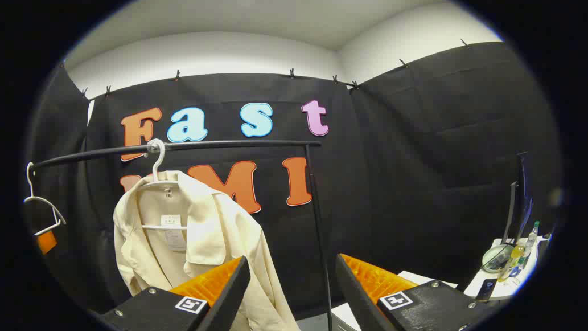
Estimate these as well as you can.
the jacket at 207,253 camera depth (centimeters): 22.0
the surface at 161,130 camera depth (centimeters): 84.5
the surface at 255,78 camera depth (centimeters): 111.3
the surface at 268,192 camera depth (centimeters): 103.1
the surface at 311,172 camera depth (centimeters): 54.3
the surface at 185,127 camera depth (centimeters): 90.2
